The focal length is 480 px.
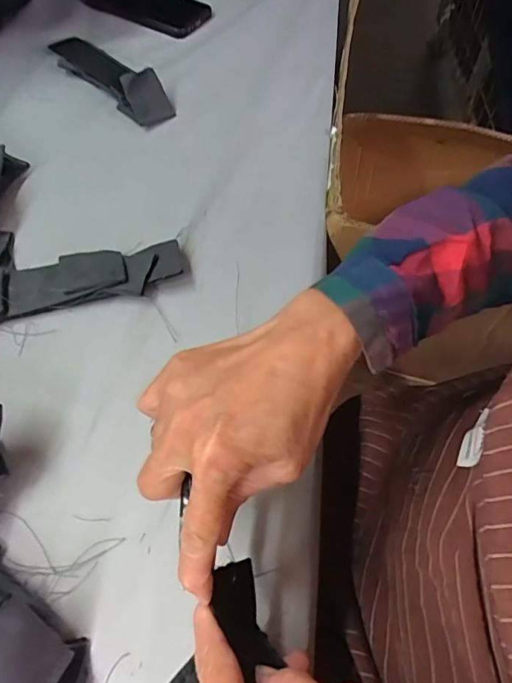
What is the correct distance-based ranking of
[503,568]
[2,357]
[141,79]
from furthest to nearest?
[141,79] > [2,357] > [503,568]

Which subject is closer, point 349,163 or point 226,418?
point 226,418

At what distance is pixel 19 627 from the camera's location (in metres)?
0.250

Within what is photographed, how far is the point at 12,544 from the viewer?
0.307 meters

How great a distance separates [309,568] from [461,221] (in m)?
0.229

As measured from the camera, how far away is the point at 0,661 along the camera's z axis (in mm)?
238

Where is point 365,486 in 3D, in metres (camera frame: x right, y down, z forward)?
(0.085, 0.113, 0.375)

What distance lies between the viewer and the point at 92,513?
31.9 centimetres

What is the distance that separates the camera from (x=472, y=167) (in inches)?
35.76

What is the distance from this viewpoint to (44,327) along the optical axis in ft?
1.274

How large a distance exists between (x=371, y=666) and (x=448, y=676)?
2.74 inches

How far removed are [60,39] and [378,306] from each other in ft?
1.905

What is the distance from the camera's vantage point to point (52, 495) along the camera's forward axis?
325 mm

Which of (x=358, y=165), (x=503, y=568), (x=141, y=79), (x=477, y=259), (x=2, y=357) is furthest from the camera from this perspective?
(x=358, y=165)

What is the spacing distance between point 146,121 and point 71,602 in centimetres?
45.7

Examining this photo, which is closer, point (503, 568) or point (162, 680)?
point (503, 568)

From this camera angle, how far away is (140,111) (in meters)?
0.510

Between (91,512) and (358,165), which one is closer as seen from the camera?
(91,512)

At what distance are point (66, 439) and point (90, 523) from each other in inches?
2.50

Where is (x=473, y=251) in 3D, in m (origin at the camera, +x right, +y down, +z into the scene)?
(0.119, -0.049, 0.261)

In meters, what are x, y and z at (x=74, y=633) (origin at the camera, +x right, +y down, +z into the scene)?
(-0.108, 0.173, 0.284)

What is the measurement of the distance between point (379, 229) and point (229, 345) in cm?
12.8

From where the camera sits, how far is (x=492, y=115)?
1095 mm
